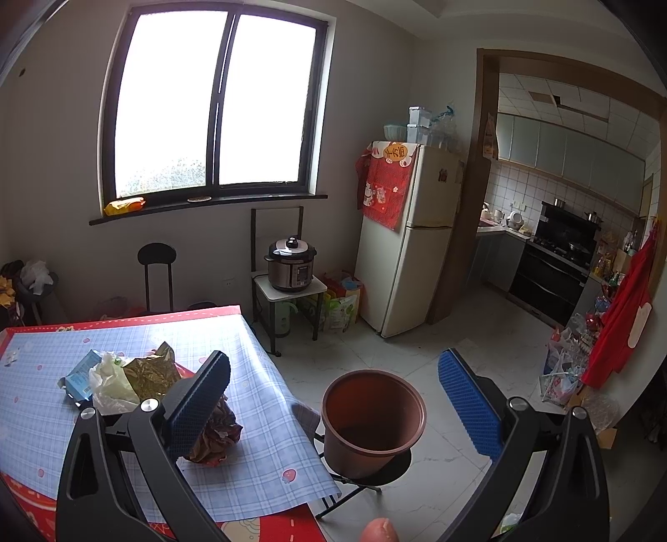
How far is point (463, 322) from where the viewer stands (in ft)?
7.035

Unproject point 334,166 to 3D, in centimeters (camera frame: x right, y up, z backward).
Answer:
(1.4, 77.6, -168.3)

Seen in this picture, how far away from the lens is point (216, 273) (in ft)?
5.122

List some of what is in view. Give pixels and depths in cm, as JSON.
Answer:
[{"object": "brown bucket", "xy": [371, 420], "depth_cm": 67.5}]

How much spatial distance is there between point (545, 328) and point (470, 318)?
1.079 meters

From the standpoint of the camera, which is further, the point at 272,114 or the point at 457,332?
the point at 457,332

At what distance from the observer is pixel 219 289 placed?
162.9 centimetres

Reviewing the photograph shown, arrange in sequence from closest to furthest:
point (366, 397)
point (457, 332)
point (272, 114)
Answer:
point (366, 397) → point (272, 114) → point (457, 332)

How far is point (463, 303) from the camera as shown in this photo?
8.081ft

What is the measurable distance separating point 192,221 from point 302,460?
1394 mm

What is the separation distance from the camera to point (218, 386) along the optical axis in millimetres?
100

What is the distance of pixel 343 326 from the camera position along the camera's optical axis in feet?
6.158

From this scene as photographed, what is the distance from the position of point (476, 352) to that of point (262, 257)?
70.81 inches

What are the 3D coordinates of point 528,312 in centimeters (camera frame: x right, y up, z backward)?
(236.7, -41.9, -241.0)

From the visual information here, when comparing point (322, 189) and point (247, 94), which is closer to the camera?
point (247, 94)

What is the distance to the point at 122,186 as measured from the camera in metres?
1.070

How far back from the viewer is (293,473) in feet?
1.099

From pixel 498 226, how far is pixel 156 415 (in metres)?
3.402
